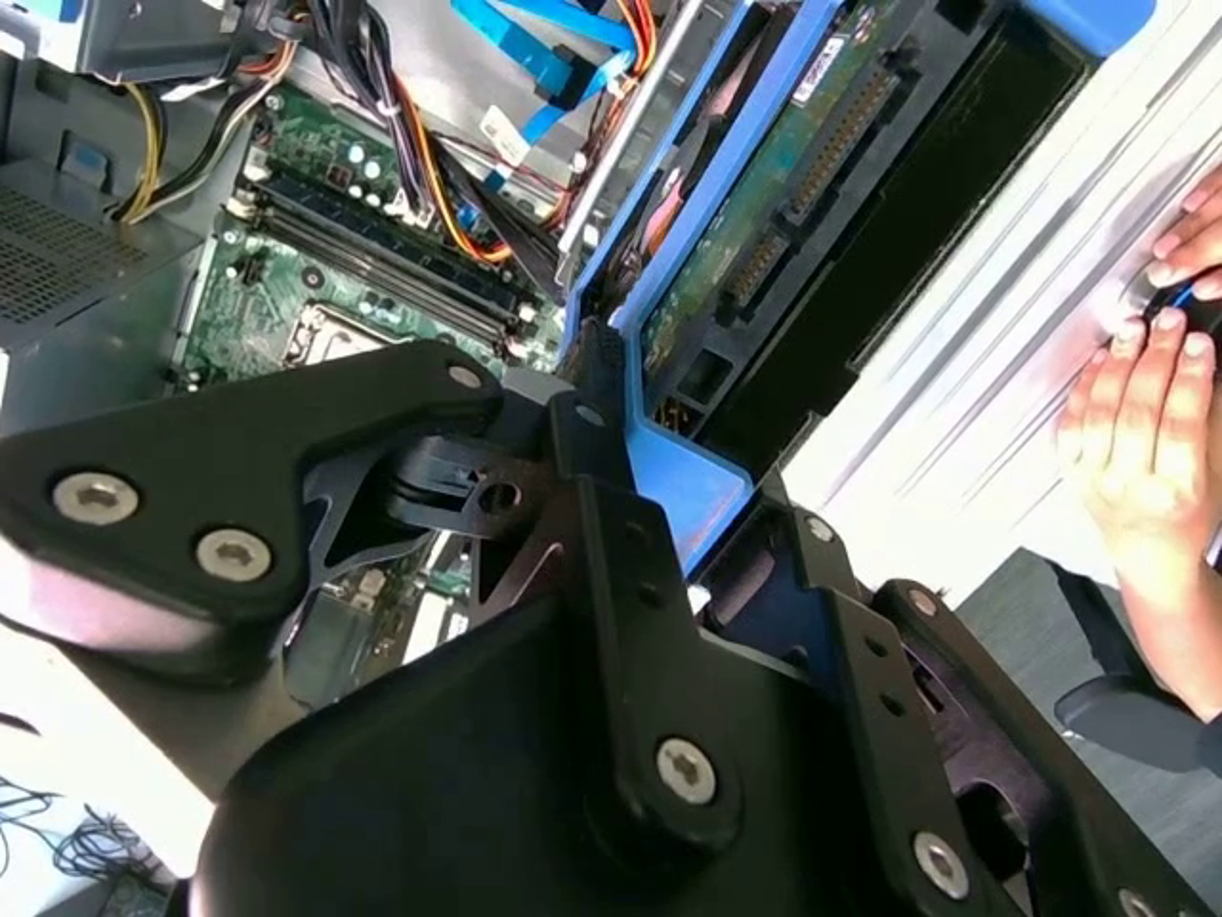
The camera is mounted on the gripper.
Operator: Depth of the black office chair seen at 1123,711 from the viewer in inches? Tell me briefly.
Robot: Its depth is about 29.1 inches.
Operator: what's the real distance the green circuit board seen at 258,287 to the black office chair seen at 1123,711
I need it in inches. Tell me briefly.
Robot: Roughly 33.3 inches in a straight line.
